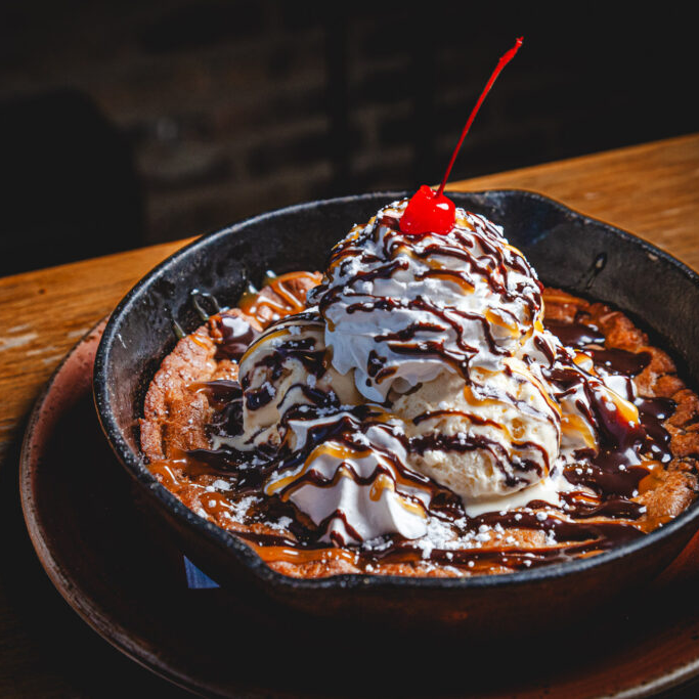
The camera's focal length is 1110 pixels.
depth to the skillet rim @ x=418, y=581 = 0.22 metres
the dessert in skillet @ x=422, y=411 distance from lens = 0.28 metres
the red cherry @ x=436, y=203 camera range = 0.29 metres
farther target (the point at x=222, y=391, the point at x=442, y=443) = The point at x=222, y=391
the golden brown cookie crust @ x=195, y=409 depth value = 0.31 metres
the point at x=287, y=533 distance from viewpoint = 0.27 metres
